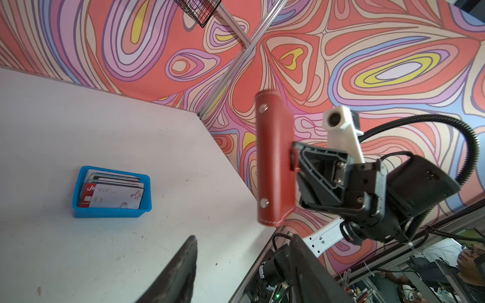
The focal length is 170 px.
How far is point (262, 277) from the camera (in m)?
0.495
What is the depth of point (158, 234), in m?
0.393
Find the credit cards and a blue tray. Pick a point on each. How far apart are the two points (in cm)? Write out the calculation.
Credit cards: pixel (112, 195), depth ≈ 34.2 cm
Blue tray: pixel (110, 212), depth ≈ 33.1 cm
Difference across the image ≈ 2.9 cm
Depth difference = 34.2 − 33.1 = 1.1 cm
Total distance = √(difference across the image² + depth difference²) = √(2.9² + 1.1²) = 3.1 cm
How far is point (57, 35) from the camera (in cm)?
44.7
